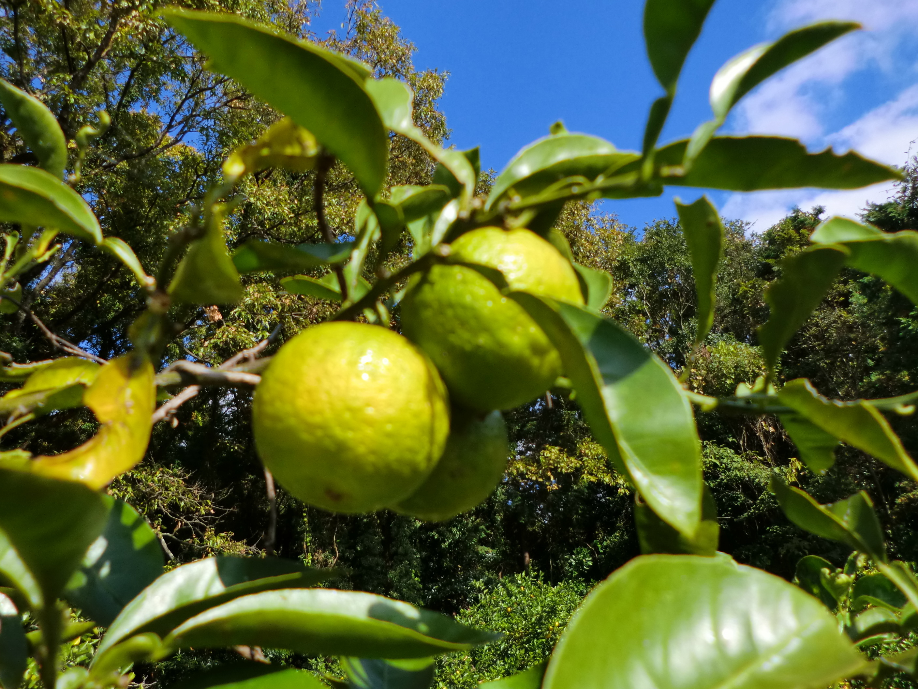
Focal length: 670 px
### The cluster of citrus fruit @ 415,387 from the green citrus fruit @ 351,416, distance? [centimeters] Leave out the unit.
2.4

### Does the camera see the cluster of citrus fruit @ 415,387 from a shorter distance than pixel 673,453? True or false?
False.

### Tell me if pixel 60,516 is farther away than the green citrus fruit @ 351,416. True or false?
False.

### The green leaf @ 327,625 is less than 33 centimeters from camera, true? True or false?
True.

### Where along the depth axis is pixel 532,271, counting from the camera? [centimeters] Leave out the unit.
24.2

